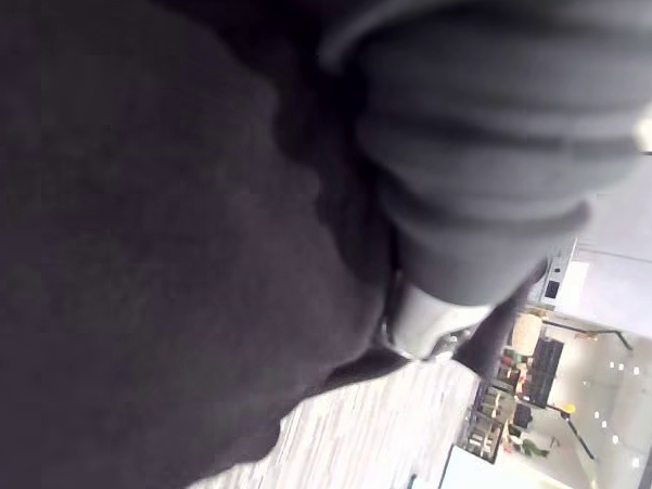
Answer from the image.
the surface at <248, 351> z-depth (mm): 65
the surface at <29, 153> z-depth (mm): 37
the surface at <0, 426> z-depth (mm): 42
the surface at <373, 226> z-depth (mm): 74
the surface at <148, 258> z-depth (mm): 51
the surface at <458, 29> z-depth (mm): 44
